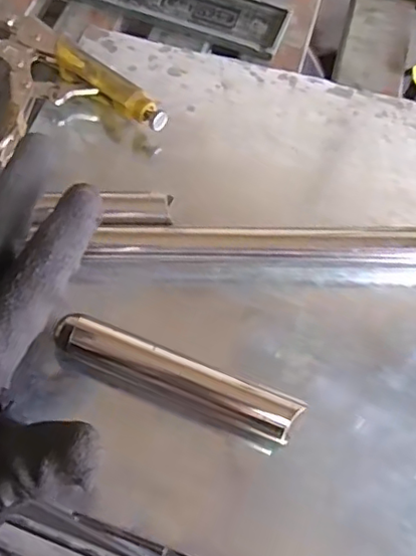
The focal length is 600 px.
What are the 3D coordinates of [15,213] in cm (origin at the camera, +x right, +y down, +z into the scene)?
(-9.0, -3.0, 26.7)

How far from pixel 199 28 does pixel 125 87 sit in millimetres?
109

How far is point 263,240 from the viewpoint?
0.37 meters

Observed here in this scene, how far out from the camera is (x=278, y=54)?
47.9 centimetres

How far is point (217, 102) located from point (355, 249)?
0.16 meters

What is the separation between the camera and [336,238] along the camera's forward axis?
1.239 ft

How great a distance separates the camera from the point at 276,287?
37.4 cm

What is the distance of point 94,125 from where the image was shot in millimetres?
428

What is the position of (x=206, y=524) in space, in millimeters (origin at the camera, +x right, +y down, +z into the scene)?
(-4, 121, 313)

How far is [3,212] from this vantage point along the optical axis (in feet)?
0.86

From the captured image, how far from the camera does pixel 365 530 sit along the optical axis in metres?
0.32

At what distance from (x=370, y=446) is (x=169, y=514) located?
0.11m

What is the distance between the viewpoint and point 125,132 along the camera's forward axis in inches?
16.72

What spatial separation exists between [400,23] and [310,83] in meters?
0.11

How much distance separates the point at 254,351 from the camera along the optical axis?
0.35 meters

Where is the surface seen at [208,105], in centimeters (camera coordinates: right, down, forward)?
(-0.2, -13.0, 44.4)

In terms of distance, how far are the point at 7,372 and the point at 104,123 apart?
225 millimetres
